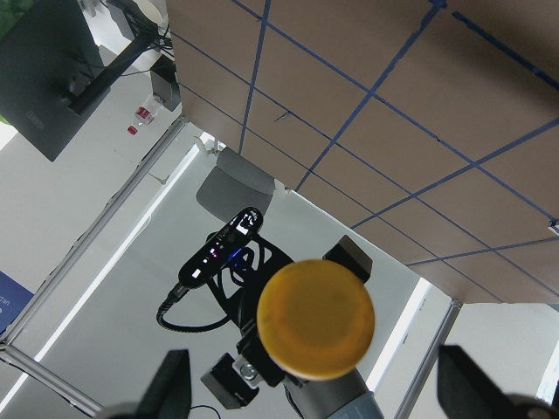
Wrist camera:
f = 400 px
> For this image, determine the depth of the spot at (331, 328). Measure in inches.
About 6.4 in
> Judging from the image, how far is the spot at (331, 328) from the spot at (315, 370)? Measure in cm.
About 1.7 cm
